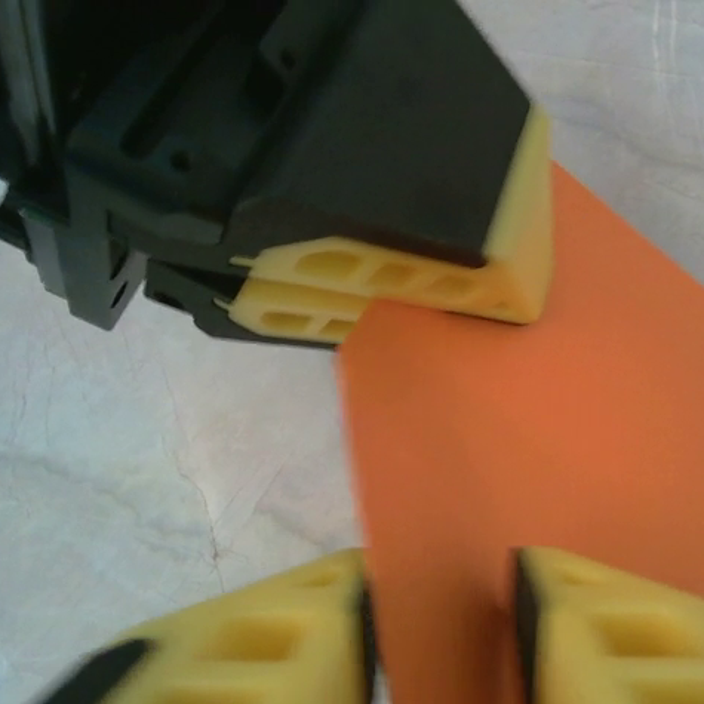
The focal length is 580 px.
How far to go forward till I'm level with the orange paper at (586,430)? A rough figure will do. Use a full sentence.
Depth-wise, along the approach, the orange paper lies in front of the fingers by 0.04 metres.
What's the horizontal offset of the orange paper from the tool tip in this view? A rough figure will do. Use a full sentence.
Centering the tool tip on the orange paper calls for a sideways translation of 0.03 metres to the right.
